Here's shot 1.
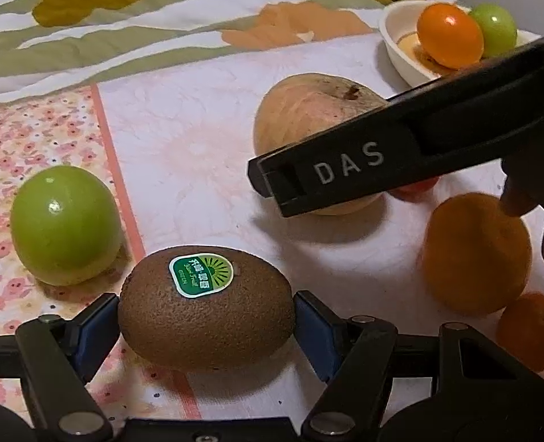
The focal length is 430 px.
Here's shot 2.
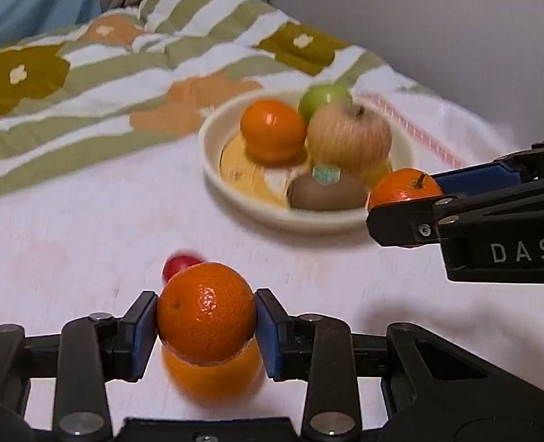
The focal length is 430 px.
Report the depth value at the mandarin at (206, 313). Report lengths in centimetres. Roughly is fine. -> 13 centimeters.
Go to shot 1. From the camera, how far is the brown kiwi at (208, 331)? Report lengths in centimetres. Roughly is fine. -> 13 centimeters.
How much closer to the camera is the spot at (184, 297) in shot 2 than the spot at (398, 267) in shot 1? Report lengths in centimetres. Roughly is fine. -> 8 centimeters.
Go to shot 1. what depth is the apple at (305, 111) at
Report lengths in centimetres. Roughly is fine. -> 18 centimeters.
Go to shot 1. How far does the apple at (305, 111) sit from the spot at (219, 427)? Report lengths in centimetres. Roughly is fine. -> 14 centimeters.
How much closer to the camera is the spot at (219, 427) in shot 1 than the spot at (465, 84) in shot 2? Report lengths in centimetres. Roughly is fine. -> 93 centimeters.
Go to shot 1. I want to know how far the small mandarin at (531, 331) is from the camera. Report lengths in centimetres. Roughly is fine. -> 16 centimeters.
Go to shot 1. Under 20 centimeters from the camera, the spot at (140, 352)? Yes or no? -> Yes.
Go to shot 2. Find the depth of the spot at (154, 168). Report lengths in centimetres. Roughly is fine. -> 39 centimeters.
